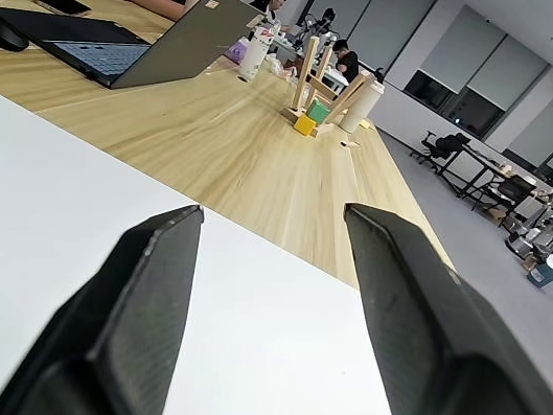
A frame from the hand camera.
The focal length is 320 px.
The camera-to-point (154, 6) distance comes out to 48.3 inches.
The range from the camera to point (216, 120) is 26.5 inches.
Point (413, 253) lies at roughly 2.6 inches from the camera.
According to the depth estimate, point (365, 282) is 3.3 inches from the camera.
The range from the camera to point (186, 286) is 3.5 inches.
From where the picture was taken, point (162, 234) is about 2.8 inches away.
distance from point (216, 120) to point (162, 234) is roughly 25.2 inches
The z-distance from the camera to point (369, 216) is 3.2 inches.
